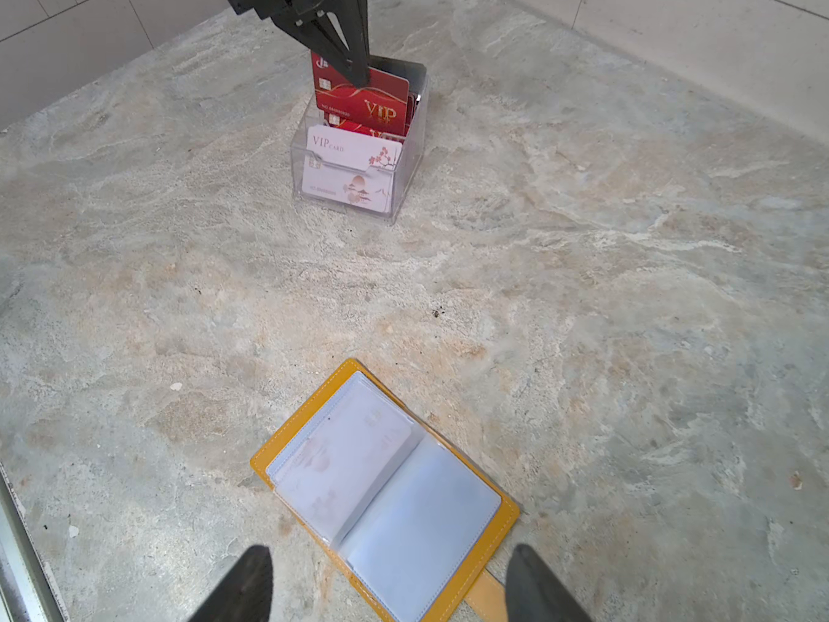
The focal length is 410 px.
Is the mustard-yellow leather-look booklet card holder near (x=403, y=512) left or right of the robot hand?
Right, as far as I can tell.
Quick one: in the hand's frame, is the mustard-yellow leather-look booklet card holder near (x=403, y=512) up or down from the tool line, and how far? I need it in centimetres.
Go 13.6 cm down.
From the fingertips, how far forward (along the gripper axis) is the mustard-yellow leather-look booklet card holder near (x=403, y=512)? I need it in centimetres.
Approximately 13.4 cm.
